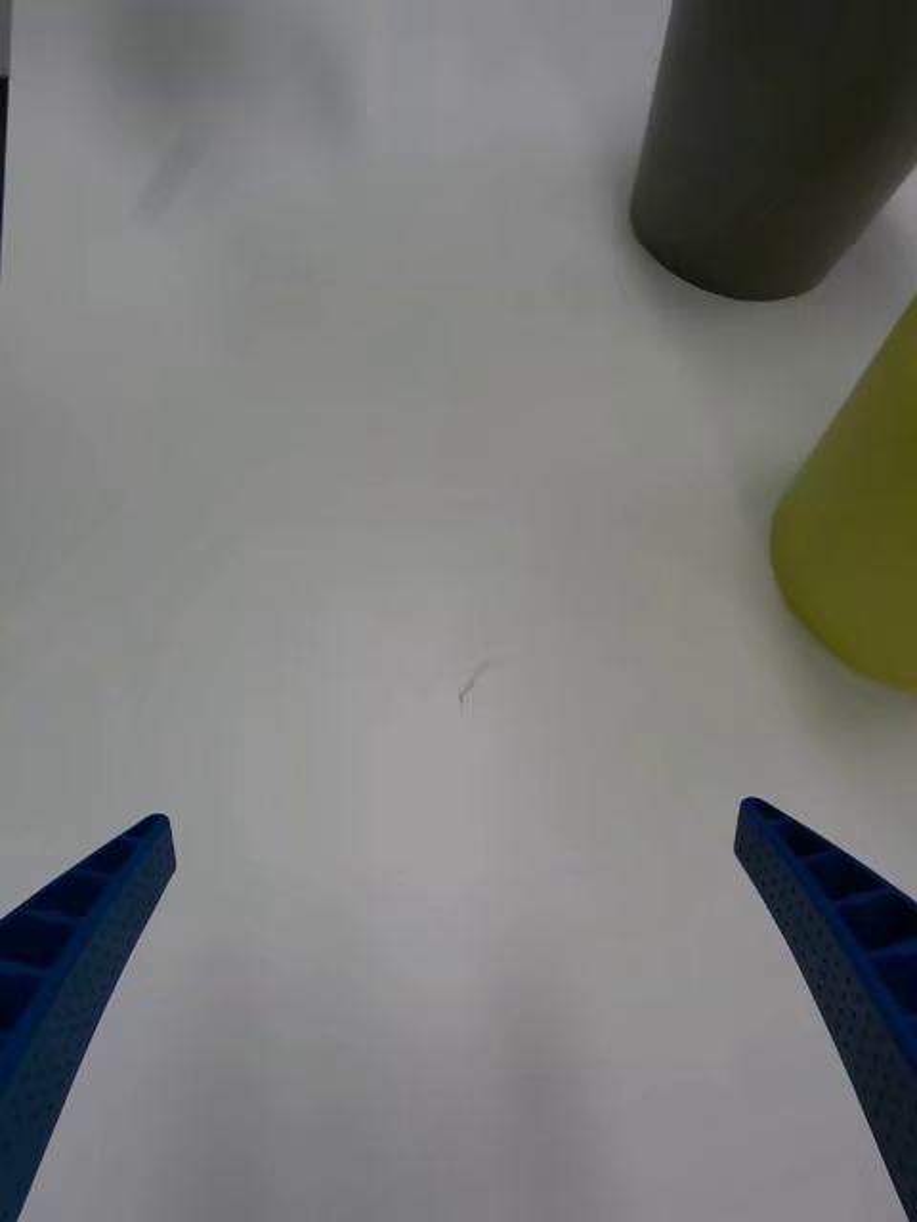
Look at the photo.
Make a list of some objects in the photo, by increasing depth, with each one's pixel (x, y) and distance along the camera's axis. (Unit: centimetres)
1. yellow-green cup: [845, 527]; 35.9 cm
2. dark gray cup: [776, 130]; 40.4 cm

